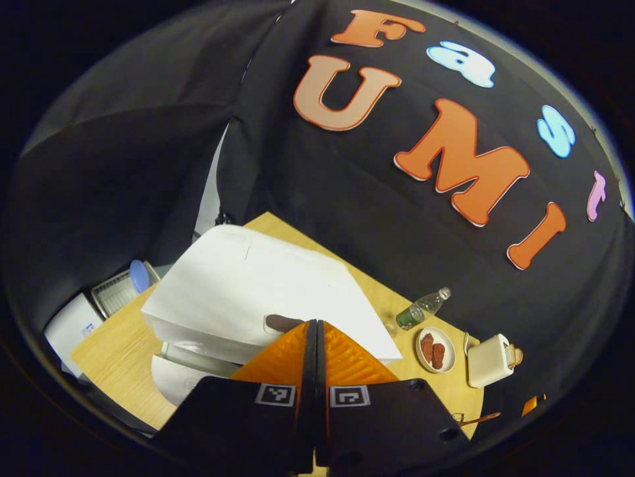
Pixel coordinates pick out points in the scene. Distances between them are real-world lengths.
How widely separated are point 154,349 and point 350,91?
34.30 inches

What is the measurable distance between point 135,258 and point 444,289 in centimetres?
113.5

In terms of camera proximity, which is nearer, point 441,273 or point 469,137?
point 469,137

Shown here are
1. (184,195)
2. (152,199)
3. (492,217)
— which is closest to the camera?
(492,217)

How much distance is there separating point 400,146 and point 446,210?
0.248 meters

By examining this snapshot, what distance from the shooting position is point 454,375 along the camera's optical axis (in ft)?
1.435

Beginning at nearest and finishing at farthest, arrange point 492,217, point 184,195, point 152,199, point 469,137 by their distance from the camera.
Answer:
point 469,137 < point 492,217 < point 152,199 < point 184,195

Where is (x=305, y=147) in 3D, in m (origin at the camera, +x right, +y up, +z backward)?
(-0.038, 0.346, -0.648)

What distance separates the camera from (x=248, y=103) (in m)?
0.628

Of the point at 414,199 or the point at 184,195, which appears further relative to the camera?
the point at 184,195

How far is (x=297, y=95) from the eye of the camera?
56.3 centimetres

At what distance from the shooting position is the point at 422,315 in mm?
435

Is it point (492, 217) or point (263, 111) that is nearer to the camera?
point (492, 217)

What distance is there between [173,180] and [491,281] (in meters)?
1.194

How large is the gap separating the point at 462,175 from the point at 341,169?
0.367 metres

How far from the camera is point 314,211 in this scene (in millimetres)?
740

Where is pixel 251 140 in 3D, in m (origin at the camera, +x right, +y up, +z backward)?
(-0.270, 0.455, -0.746)

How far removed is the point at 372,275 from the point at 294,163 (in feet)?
1.757

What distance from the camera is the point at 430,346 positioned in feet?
1.649

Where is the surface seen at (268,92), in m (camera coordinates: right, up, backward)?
(-0.179, 0.616, -0.593)

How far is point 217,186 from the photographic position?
903 millimetres

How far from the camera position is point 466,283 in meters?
0.560

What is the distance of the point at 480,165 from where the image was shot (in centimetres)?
42.2
